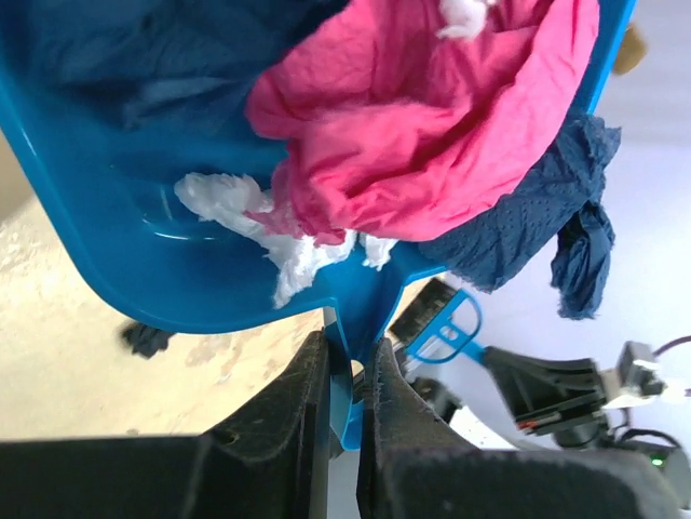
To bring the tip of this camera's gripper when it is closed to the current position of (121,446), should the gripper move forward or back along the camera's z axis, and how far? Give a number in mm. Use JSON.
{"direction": "back", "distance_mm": 113}

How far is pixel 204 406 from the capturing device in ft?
1.731

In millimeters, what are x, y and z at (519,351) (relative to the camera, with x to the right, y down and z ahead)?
(363, 192, 942)

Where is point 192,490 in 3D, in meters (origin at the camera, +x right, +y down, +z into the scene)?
(-0.011, 0.017, 0.034)

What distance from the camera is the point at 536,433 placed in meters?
0.497

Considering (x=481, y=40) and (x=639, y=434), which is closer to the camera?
(x=481, y=40)

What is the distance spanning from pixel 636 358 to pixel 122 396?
511mm

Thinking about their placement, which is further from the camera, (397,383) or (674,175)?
(674,175)

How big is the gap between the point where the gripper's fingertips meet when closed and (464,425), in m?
0.644

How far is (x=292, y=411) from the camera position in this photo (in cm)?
8.5

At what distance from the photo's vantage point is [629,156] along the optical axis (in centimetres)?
70.6

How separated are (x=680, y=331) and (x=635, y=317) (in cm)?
7.0

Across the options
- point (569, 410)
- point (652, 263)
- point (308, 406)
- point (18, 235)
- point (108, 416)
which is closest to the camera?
point (308, 406)

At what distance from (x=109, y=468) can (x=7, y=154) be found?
0.379 metres

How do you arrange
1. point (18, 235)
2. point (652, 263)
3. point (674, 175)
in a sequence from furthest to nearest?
point (652, 263)
point (674, 175)
point (18, 235)

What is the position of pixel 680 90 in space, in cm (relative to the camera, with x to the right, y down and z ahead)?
(48.7, -24.6, 64.0)

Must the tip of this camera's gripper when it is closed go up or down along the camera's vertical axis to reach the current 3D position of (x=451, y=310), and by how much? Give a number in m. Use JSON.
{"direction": "down", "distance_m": 0.031}

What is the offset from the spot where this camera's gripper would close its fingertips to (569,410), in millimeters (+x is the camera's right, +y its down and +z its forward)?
(241, 137, 336)

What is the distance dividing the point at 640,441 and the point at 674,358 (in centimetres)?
37.8

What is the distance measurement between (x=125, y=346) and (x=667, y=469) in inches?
21.15

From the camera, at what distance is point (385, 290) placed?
0.119 meters

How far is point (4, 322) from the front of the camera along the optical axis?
0.354 meters

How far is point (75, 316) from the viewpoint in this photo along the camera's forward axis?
1.287 ft

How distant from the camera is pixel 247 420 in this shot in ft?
0.266

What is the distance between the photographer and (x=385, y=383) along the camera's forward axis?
0.325ft

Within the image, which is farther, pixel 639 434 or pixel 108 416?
pixel 639 434
